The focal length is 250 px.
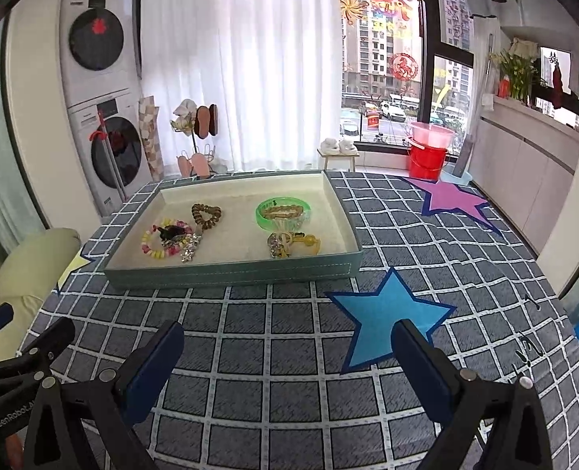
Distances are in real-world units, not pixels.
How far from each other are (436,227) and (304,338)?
0.253 metres

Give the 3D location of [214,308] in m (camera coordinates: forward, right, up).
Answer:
(0.222, -0.072, -0.070)

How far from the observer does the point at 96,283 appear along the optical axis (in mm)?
248

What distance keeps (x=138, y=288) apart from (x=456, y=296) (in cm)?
35.6

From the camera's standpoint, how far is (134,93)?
132.1cm

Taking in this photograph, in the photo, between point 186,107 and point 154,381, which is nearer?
point 154,381

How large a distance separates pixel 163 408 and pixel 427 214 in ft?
1.360

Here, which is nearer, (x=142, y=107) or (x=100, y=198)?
(x=100, y=198)

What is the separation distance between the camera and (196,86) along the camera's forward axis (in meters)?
1.560

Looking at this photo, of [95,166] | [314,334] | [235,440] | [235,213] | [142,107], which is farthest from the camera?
[142,107]

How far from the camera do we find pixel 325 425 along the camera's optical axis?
13.3 cm

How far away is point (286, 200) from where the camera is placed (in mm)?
352

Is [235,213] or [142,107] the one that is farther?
[142,107]

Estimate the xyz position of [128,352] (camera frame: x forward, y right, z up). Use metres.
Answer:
(0.176, -0.152, -0.108)

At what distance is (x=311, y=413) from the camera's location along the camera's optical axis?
14.1cm

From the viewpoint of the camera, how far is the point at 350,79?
62.20 inches

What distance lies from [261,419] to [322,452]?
0.050 meters

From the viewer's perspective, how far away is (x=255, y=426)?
0.133m

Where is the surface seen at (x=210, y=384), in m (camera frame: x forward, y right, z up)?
(0.159, -0.062, -0.116)

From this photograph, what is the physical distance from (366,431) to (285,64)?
1856 mm

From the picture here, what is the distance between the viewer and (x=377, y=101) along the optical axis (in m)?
1.675

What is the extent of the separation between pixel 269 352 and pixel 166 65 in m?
2.174

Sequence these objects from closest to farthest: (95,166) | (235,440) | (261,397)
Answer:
1. (235,440)
2. (261,397)
3. (95,166)
